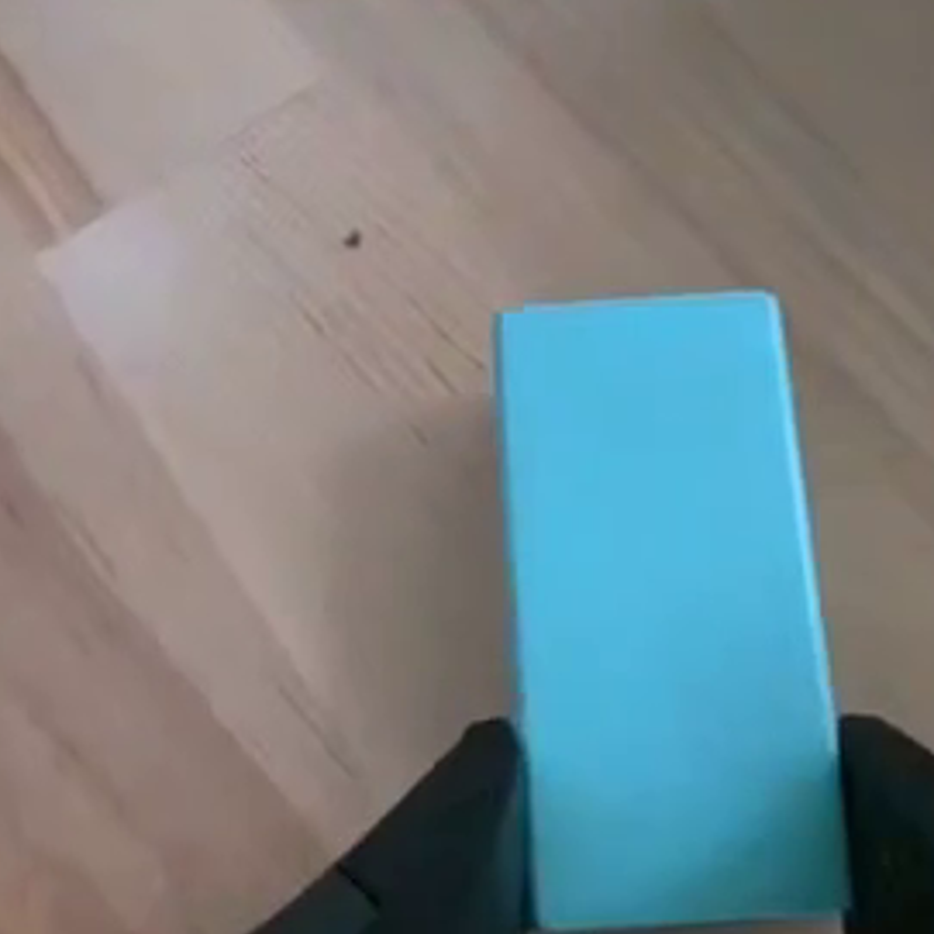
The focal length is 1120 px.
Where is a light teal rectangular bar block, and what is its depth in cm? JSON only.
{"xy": [670, 646], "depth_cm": 9.9}
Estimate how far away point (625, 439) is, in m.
0.104
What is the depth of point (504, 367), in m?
0.107
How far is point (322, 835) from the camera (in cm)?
11.0
